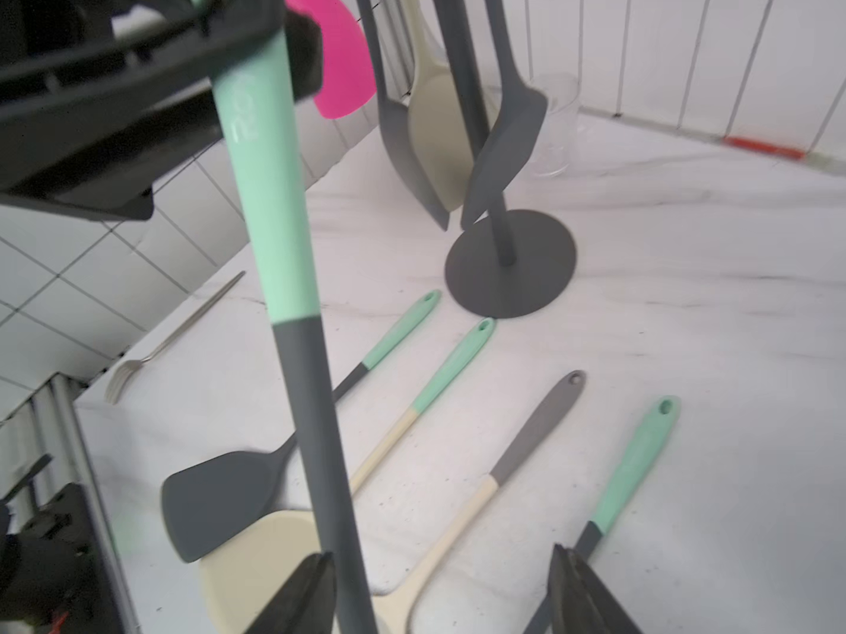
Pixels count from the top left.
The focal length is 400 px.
Looking down the gripper's axis, how far ahead of the tips is the grey shaft located at (315, 422)? ~0.019 m
Compute the x-y correction (end-effector frame, no approach) needed to point the gripper at the grey shaft located at (315, 422). 0.032 m left and 0.027 m up
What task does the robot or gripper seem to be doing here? It seems to be picking up kitchen utensils from the counter, perhaps to hang them on the stand.
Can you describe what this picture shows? A wrist-camera view shows several long-handled kitchen utensils lying on a white marbled surface near a dark stand with more utensils hanging from it, with a green and grey handle close to the camera.
